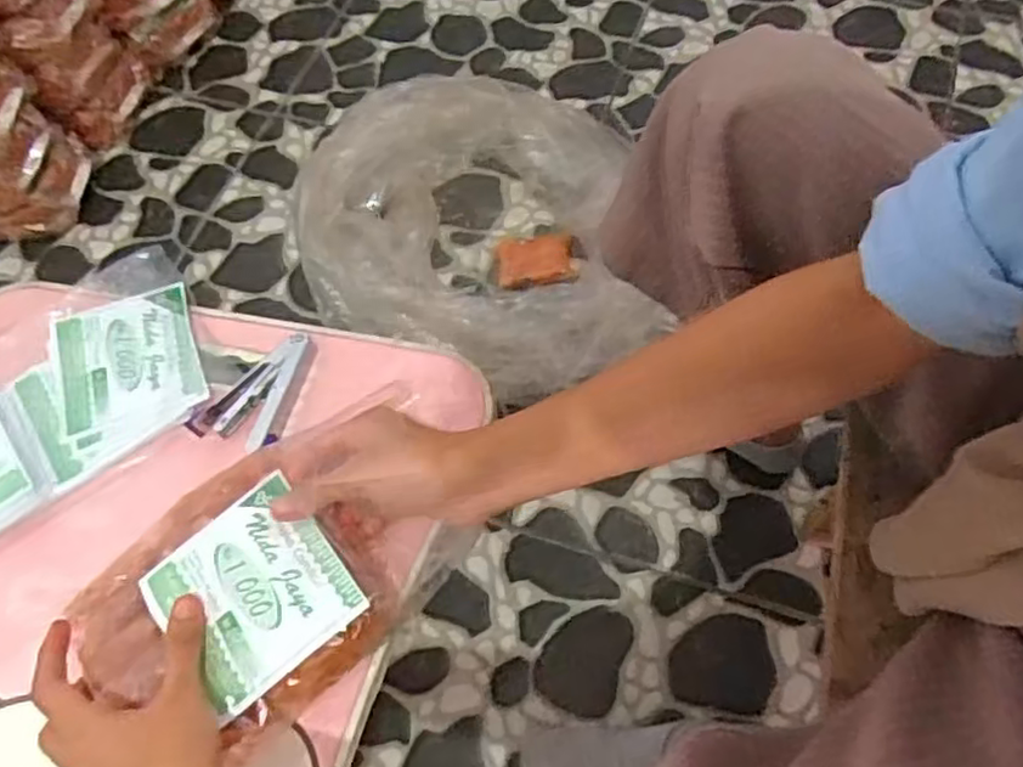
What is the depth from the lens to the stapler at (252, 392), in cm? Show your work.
Opposite edges: (194, 435), (311, 337)
Physical size parallel to the image plane ≈ 10.1 cm
Apparent size = √((311 − 194)² + (435 − 337)²) = 153 px
Focal length ≈ 750 px
Depth = focal length × physical size / apparent size = 750 × 10.1 / 153 = 49.5 cm
